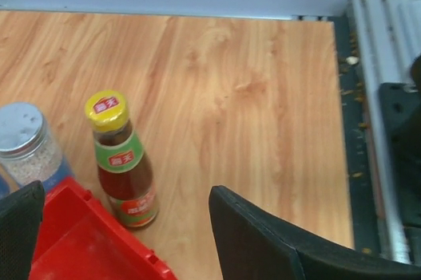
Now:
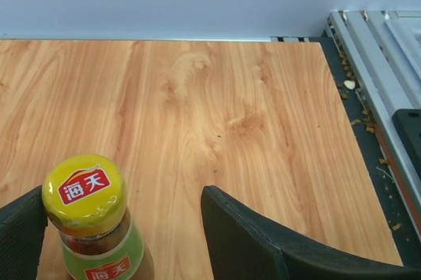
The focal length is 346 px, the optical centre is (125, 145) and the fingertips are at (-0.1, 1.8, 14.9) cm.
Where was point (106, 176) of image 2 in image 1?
[117, 100]
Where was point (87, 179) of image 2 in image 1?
[107, 101]
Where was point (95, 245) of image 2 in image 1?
[113, 140]
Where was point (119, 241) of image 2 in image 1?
[126, 139]
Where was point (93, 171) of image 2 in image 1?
[110, 97]
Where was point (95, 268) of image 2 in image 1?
[113, 156]
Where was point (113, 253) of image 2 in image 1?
[123, 146]
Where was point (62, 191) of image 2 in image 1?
[95, 107]
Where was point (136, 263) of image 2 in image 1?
[138, 157]
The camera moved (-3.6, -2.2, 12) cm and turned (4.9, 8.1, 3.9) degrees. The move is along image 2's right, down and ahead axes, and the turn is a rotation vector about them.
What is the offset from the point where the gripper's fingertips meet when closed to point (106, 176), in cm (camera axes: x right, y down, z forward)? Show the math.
Same point in image 1: (117, 100)
Lens distortion: small
With the camera's turn undone = (117, 100) rotated by (-4.9, -8.1, -3.9) degrees = (66, 132)
Disparity in y = 132 - 176 = -44 px
Pixels from centre = 132 - 145 = -13 px
Depth = (focal length * move down - pixels from centre * move ahead) / disparity = (346 * (-2.2) - (-13) * 12) / (-44) = (-761.2 - (-156)) / (-44) = -605.2 / (-44) = 13.8 cm
Right of the camera = (x - centre x) * depth / focal length = (106 - 125) * 13.8 / 346 = -0.8 cm
Down from the camera = (y - centre y) * depth / focal length = (176 - 145) * 13.8 / 346 = 1.2 cm
Offset = (right, down, depth) - fingertips = (-0.8, 1.2, 13.8) - (-0.1, 1.8, 14.9) = (-0.7, -0.6, -1.1) cm
If I closed now, would that point be between the fingertips? maybe
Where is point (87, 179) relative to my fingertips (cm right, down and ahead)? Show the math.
Same point in image 1: (107, 101)
Lens distortion: small
With the camera's turn undone = (107, 101) rotated by (-4.9, -8.1, -3.9) degrees = (56, 133)
Disparity in y = 133 - 179 = -46 px
Pixels from centre = 133 - 145 = -12 px
Depth = (focal length * move down - pixels from centre * move ahead) / disparity = (346 * (-2.2) - (-12) * 12) / (-46) = (-761.2 - (-144)) / (-46) = -617.2 / (-46) = 13.4 cm
Right of the camera = (x - centre x) * depth / focal length = (87 - 125) * 13.4 / 346 = -1.5 cm
Down from the camera = (y - centre y) * depth / focal length = (179 - 145) * 13.4 / 346 = 1.3 cm
Offset = (right, down, depth) - fingertips = (-1.5, 1.3, 13.4) - (-0.1, 1.8, 14.9) = (-1.4, -0.5, -1.5) cm
If I closed now, would that point be between the fingertips? maybe
